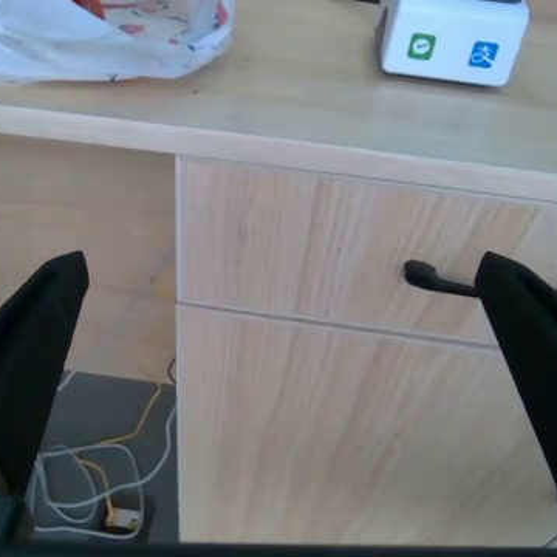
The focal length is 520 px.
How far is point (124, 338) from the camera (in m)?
1.179
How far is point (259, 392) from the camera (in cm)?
45.5
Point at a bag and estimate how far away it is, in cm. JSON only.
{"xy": [3, 41], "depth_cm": 30.4}
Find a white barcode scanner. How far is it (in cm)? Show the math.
Location: (451, 39)
Opposite edges: (379, 43), (520, 43)
Span in pixels = 520 - 379 = 141 px
Real span ~ 9.6 cm
Depth = focal length * real span / span in pixels = 520 * 9.6 / 141 = 35.4 cm
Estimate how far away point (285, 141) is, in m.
0.294
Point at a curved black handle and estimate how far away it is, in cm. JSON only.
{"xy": [423, 277], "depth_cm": 33.3}
